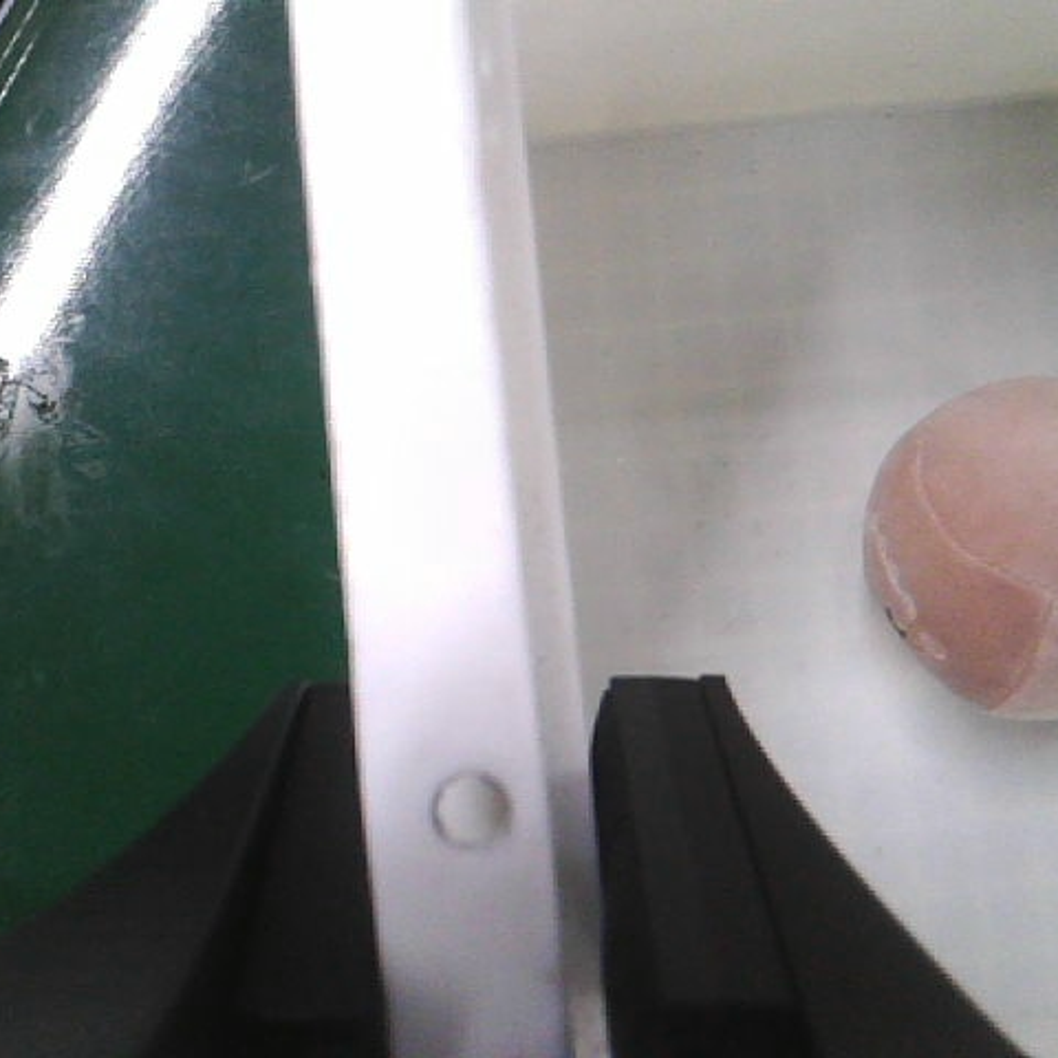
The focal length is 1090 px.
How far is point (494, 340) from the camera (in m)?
0.09
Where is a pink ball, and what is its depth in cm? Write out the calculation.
Pixel: (1050, 541)
Endpoints: (1049, 380), (1049, 717)
Apparent size = 717 - 380 = 337 px
True size: about 7.4 cm
Depth = focal length * true size / apparent size = 1090 * 7.4 / 337 = 23.9 cm
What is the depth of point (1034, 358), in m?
0.30
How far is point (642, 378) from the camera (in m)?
0.30
